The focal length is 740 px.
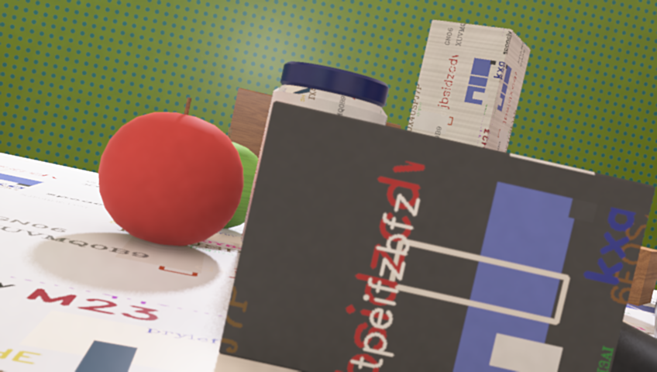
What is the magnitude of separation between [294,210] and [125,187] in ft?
0.59

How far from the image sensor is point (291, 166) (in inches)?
9.63

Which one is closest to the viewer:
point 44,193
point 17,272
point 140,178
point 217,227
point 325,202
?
point 325,202

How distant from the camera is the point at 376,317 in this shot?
24.7 cm

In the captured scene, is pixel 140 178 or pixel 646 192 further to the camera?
pixel 140 178

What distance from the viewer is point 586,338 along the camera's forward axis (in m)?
0.25

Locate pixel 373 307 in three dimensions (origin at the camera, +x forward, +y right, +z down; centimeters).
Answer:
(24.7, 1.5, 4.0)

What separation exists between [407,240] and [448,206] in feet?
0.06

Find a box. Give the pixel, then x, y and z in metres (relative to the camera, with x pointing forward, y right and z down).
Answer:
(428, 255), at (0.246, 0.033, 0.023)

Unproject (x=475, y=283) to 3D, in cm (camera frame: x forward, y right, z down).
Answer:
(24.7, 4.9, 3.2)

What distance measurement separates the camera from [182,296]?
317 millimetres

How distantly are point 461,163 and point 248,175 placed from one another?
298 millimetres

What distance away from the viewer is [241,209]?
0.53 m

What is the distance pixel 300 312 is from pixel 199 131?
18.8 centimetres

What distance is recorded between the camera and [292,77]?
0.45 m

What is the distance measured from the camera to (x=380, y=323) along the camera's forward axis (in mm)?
247

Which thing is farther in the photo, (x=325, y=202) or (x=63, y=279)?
(x=63, y=279)

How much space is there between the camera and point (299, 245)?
0.807ft
